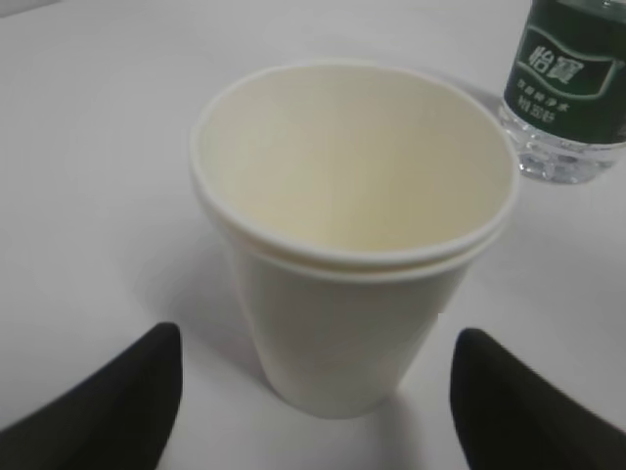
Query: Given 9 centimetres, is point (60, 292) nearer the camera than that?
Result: nope
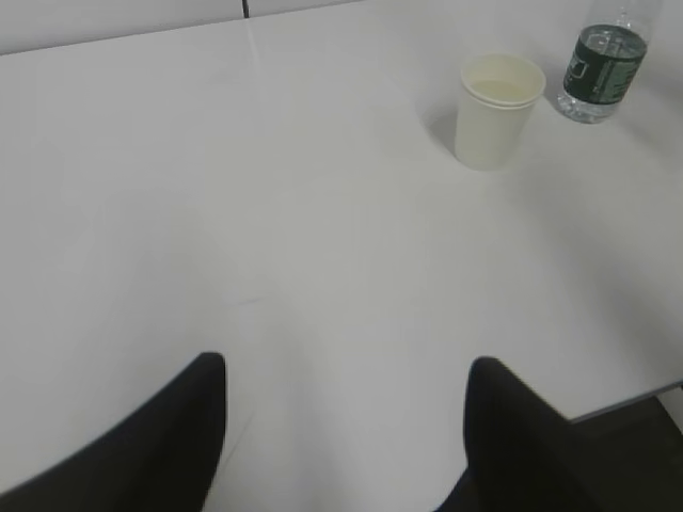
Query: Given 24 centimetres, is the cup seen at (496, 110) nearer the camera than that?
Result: nope
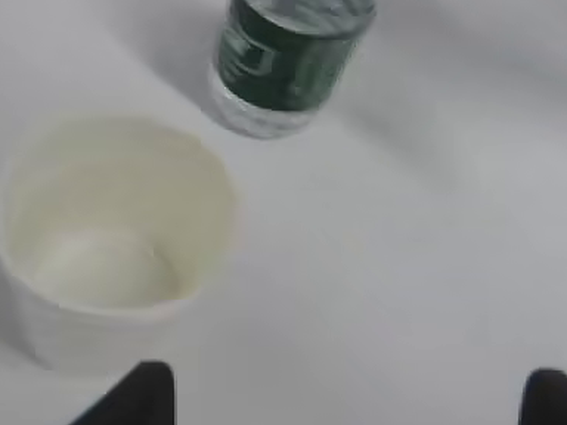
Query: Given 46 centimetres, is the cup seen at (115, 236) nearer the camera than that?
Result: yep
